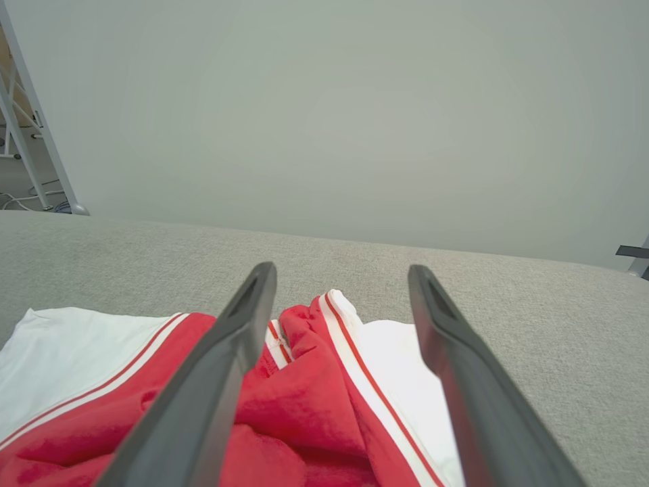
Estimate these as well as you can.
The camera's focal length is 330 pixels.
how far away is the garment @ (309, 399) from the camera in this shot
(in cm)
The depth is 16.7cm.
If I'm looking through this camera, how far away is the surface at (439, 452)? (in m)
About 0.193m.
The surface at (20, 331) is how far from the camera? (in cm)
That's 26.4cm.
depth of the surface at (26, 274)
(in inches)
The camera is 13.2in from the surface at (26, 274).
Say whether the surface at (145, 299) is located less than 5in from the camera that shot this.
no
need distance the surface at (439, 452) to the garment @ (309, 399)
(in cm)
Looks like 9.2cm.
